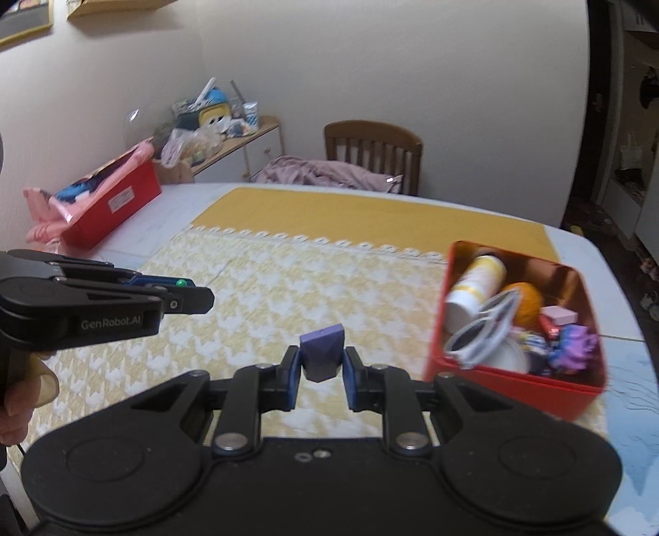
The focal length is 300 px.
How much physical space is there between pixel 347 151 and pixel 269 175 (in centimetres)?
36.5

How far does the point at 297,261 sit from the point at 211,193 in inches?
15.16

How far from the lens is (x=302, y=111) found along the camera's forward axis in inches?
45.33

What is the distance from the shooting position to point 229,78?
3.647ft

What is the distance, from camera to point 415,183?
100.0 centimetres

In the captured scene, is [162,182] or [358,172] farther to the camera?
[358,172]

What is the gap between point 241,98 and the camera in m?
1.089

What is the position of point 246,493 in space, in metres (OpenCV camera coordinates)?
(-0.013, 0.036, 0.042)

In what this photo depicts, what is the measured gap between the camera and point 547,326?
10.77 inches

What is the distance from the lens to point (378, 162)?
45.06 inches

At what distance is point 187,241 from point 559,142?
132.9 centimetres

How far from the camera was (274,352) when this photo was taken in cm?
32.5

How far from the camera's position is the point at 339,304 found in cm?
37.3

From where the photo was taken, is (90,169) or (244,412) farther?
(90,169)

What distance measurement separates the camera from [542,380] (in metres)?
0.198

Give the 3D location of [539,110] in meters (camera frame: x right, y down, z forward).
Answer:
(0.829, -0.654, 0.816)

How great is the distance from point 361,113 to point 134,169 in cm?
87.3

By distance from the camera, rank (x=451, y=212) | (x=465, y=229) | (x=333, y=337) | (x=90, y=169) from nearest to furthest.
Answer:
1. (x=333, y=337)
2. (x=465, y=229)
3. (x=451, y=212)
4. (x=90, y=169)

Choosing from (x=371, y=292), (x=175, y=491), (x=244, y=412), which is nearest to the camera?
(x=175, y=491)

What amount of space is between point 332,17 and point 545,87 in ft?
2.805

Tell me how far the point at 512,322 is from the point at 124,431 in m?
0.332

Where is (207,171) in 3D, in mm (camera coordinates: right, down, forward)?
(-345, -328, 833)
